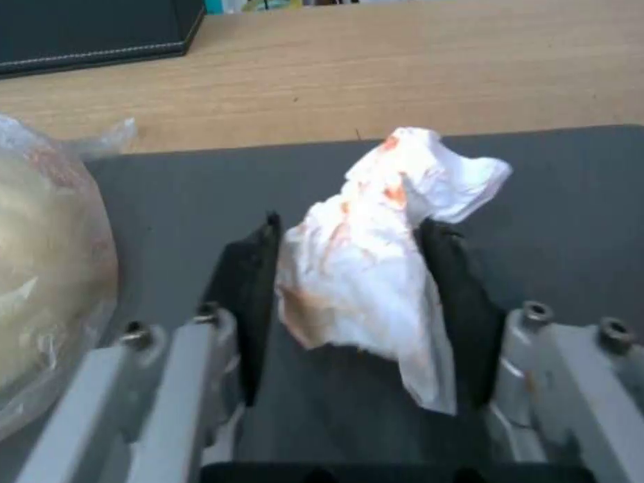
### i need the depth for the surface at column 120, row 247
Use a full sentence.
Relative to the camera, the surface at column 120, row 247 sits at a depth of 147 millimeters.

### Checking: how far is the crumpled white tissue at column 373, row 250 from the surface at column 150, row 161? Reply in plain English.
Straight-line distance, the crumpled white tissue at column 373, row 250 to the surface at column 150, row 161: 145 millimeters.

